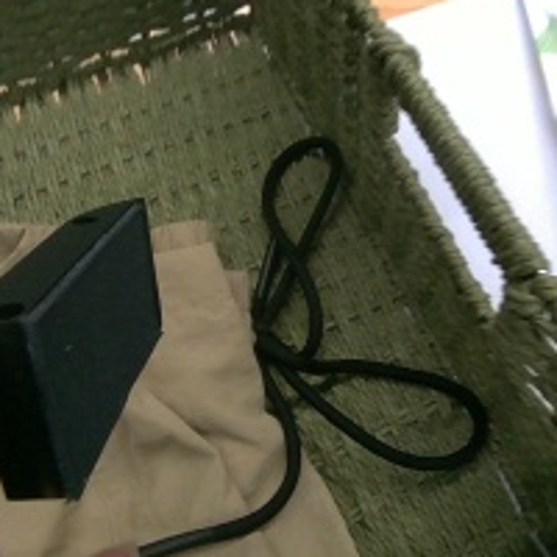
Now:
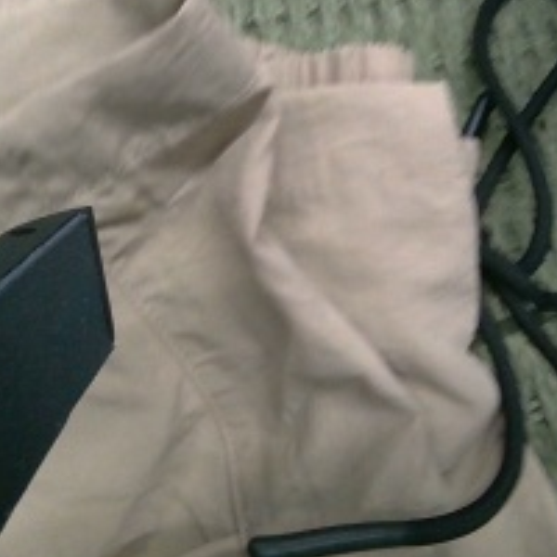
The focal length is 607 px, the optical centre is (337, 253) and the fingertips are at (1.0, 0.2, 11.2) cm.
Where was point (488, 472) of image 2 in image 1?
[276, 483]
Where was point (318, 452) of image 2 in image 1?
[160, 495]
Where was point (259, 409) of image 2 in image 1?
[127, 478]
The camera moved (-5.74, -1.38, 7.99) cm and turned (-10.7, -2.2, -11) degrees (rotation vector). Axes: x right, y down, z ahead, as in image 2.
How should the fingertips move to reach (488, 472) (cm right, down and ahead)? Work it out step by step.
In image 1: (276, 483)
Lens distortion: small
Without the rotation = (276, 483) rotated by (10.7, 2.2, 11) degrees = (272, 348)
Shift in x = 272 − 488 = -216 px
Pixels from centre = 272 − 337 = -65 px
Depth = (focal length × move right − pixels from centre × move ahead) ÷ shift = (607 × (-5.74) − (-65) × 7.99) ÷ (-216) = (-3484.18 − (-519.35)) ÷ (-216) = -2964.83 ÷ (-216) = 13.7 cm
Right of the camera = (x − centre x) × depth ÷ focal length = (488 − 337) × 13.7 ÷ 607 = 3.4 cm
Down from the camera = (y − centre y) × depth ÷ focal length = (472 − 253) × 13.7 ÷ 607 = 4.9 cm
From the fingertips = (right, down, depth) − fingertips = (3.4, 4.9, 13.7) − (1.0, 0.2, 11.2) = (2.4, 4.7, 2.5) cm
Between the fingers? no
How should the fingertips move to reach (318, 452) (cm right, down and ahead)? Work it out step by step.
In image 1: (160, 495)
Lens distortion: small
Without the rotation = (160, 495) rotated by (10.7, 2.2, 11) degrees = (163, 337)
Shift in x = 163 − 318 = -155 px
Pixels from centre = 163 − 337 = -174 px
Depth = (focal length × move right − pixels from centre × move ahead) ÷ shift = (607 × (-5.74) − (-174) × 7.99) ÷ (-155) = (-3484.18 − (-1390.26)) ÷ (-155) = -2093.92 ÷ (-155) = 13.5 cm
Right of the camera = (x − centre x) × depth ÷ focal length = (318 − 337) × 13.5 ÷ 607 = -0.4 cm
Down from the camera = (y − centre y) × depth ÷ focal length = (452 − 253) × 13.5 ÷ 607 = 4.4 cm
From the fingertips = (right, down, depth) − fingertips = (-0.4, 4.4, 13.5) − (1.0, 0.2, 11.2) = (-1.4, 4.2, 2.3) cm
Between the fingers? no
